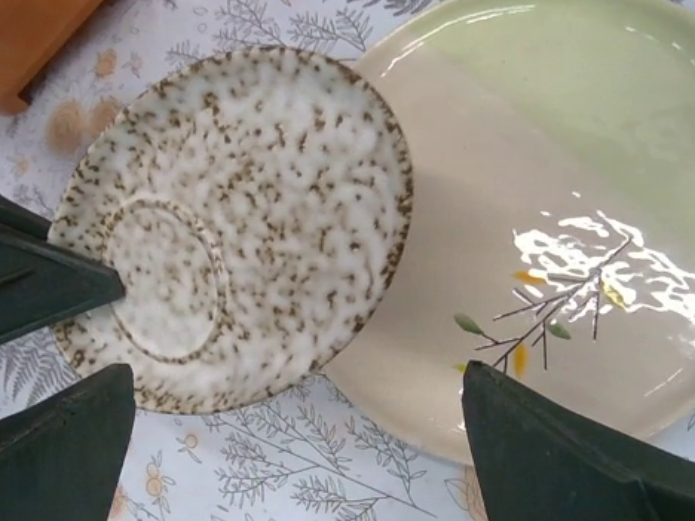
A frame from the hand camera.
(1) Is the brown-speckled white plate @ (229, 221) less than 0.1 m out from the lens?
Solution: no
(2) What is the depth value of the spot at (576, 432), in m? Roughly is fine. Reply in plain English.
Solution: The distance between the camera and the spot at (576, 432) comes out to 0.10 m.
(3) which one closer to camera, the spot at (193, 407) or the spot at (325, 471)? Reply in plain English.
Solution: Between the spot at (325, 471) and the spot at (193, 407), the nearer to the camera turns out to be the spot at (193, 407).
